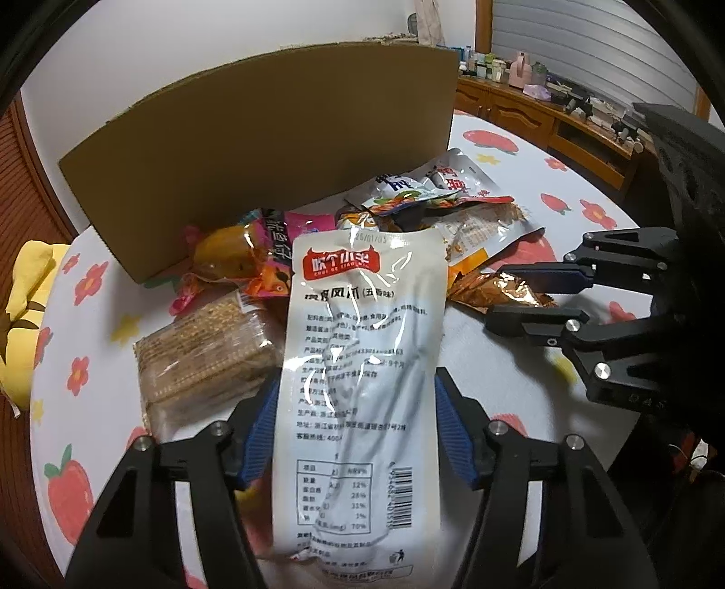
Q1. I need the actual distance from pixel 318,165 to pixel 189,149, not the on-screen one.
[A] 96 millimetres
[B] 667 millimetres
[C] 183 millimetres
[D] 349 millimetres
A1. [A]

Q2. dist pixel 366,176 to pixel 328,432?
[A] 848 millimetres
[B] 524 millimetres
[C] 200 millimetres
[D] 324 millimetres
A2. [C]

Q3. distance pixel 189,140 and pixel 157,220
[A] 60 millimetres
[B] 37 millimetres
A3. [A]

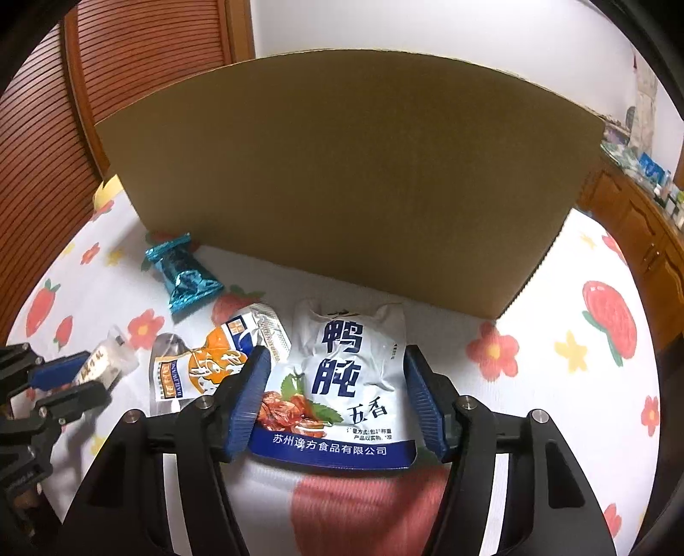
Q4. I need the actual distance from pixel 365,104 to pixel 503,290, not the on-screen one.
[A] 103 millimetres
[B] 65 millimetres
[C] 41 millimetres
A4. [A]

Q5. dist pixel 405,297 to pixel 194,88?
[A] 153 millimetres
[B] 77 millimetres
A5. [A]

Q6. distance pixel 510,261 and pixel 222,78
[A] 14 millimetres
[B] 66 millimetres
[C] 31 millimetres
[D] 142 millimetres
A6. [D]

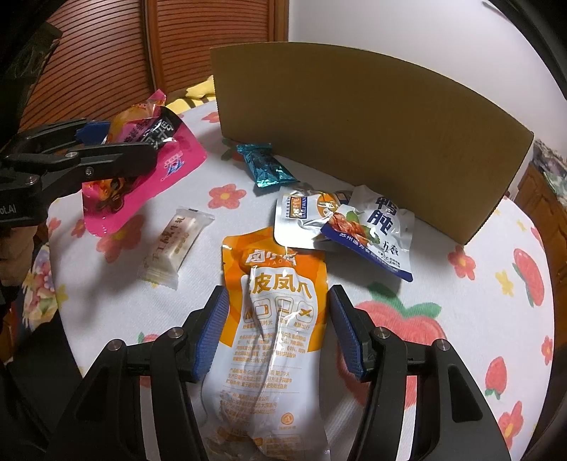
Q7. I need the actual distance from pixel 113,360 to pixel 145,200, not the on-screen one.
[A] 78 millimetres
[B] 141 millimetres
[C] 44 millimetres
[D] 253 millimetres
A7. [A]

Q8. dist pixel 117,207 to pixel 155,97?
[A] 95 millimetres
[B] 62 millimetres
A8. [A]

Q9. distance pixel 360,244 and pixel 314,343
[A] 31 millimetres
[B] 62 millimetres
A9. [B]

